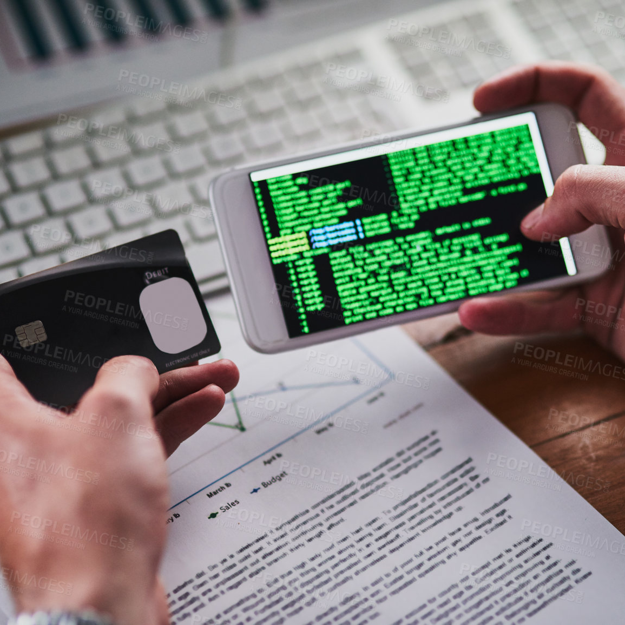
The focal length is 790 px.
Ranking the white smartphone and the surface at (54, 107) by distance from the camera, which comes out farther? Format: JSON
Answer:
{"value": "surface at (54, 107)"}
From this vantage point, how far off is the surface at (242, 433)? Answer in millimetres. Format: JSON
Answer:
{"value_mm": 276}
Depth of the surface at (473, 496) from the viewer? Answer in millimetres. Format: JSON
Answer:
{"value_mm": 262}
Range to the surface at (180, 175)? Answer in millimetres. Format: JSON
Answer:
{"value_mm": 309}
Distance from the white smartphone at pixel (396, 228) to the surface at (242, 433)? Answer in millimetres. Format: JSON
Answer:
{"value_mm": 90}
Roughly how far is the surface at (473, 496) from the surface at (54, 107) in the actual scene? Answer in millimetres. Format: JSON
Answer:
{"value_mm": 227}
